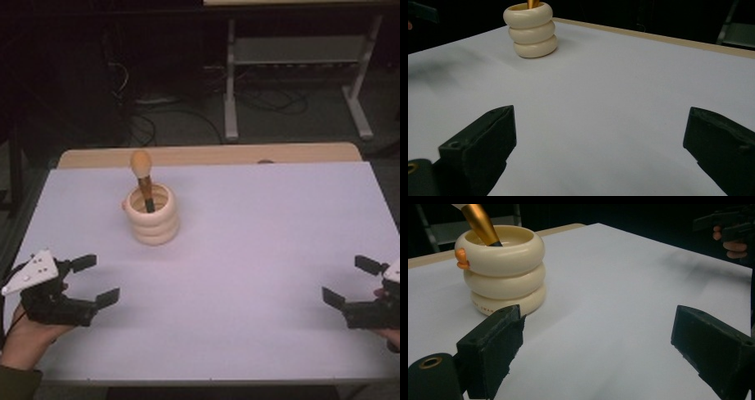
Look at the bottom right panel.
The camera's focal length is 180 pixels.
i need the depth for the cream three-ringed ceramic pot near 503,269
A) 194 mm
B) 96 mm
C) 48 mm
A) 194 mm
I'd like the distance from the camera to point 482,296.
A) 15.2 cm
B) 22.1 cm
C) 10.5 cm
B) 22.1 cm
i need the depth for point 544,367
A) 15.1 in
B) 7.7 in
B) 7.7 in
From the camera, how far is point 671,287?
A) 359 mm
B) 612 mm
A) 359 mm
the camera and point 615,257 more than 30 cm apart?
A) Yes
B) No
A) Yes
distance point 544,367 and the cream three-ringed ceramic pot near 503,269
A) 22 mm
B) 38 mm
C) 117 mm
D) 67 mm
C) 117 mm
